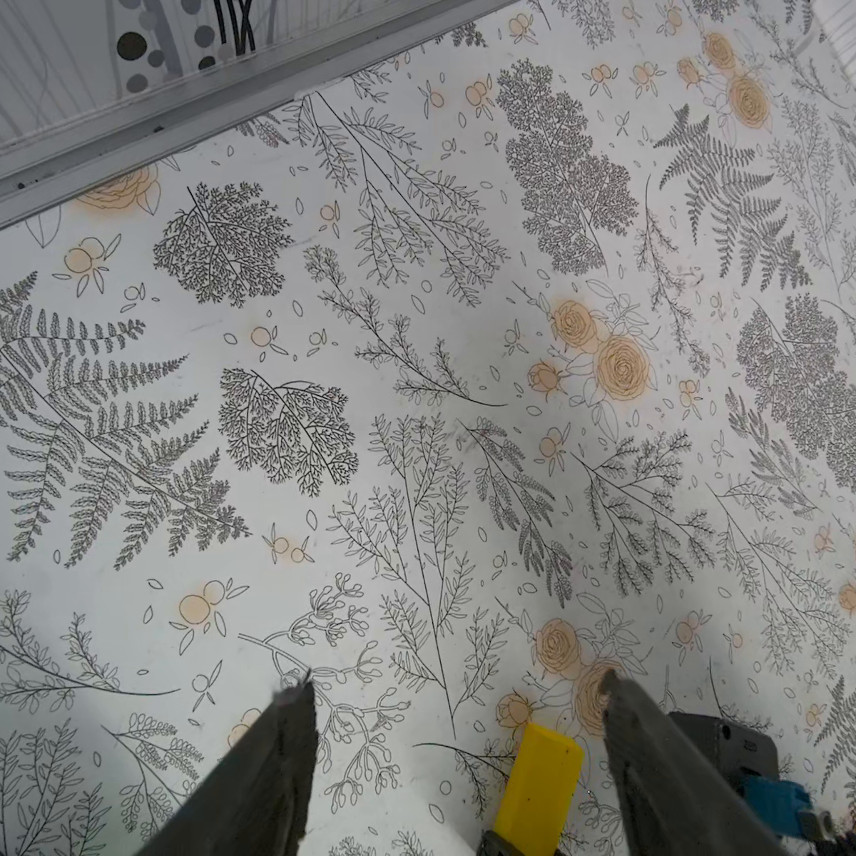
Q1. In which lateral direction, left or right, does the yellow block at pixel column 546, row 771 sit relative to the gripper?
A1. Right.

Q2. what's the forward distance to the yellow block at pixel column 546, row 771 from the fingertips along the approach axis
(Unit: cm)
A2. 8.1 centimeters.

